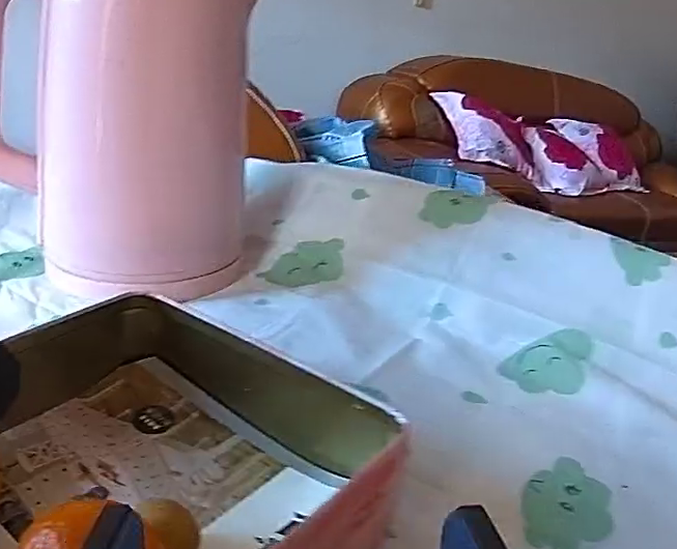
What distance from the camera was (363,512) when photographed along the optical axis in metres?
0.19

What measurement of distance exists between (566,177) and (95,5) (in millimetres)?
2485

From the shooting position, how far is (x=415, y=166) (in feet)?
5.51

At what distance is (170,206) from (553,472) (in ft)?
0.83

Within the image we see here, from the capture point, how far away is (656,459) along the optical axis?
0.937 feet

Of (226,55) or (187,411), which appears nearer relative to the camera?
(187,411)

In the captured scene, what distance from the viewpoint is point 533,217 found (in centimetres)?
43.2

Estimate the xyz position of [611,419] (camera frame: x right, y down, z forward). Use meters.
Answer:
(0.148, 0.074, 0.315)

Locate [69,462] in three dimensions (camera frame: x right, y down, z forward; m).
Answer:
(-0.108, 0.074, 0.233)

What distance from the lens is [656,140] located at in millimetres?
3424

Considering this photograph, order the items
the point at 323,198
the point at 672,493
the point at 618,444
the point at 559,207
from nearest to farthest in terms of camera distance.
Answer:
the point at 672,493, the point at 618,444, the point at 323,198, the point at 559,207

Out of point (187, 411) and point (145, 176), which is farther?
point (145, 176)

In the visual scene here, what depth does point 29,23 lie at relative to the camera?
201.0 centimetres

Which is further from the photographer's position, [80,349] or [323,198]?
[323,198]

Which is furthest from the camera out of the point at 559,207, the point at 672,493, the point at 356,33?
the point at 356,33

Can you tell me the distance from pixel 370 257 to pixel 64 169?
0.677ft

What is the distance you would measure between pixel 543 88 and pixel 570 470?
119.94 inches

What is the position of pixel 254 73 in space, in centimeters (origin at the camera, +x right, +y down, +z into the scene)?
(-33.8, -85.0, 256.4)

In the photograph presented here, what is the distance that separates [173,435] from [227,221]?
0.17 metres

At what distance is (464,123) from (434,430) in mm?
2313

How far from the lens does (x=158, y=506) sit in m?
0.19

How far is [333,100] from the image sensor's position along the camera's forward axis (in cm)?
277.9

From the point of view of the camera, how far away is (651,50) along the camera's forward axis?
362.9 cm
